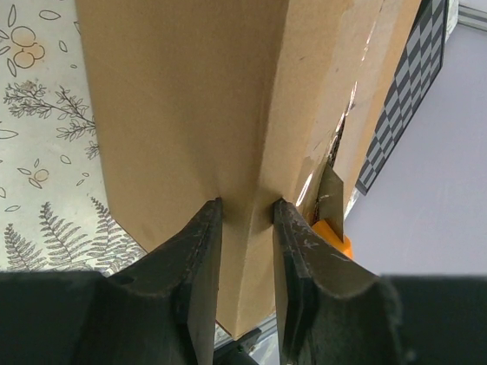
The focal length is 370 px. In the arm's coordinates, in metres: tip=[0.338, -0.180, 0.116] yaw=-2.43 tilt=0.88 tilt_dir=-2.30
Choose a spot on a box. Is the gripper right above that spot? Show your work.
Box: pixel (234, 35)
Going straight down, the gripper lands at: (250, 207)
Offset right in the picture ~ 0.001 m
Offset up in the picture ~ 0.070 m
Picture right, in the arm's axes = (cos(yaw), sin(yaw)) = (cos(-2.43), sin(-2.43)) = (-0.757, -0.653)
Picture up, in the arm's axes = (-sin(yaw), cos(yaw)) = (0.653, -0.757)
Move = offset right * picture right + offset up * picture up = 0.001 * (-0.757, -0.653) + 0.070 * (0.653, -0.757) = (0.045, -0.054) m
Target = tip + move = (0.338, -0.180) + (0.045, -0.054) = (0.383, -0.234) m
Length of the move = sqrt(0.045**2 + (-0.054)**2) = 0.070 m
Lined up (within 0.02 m)? 0.070 >= 0.02, so no
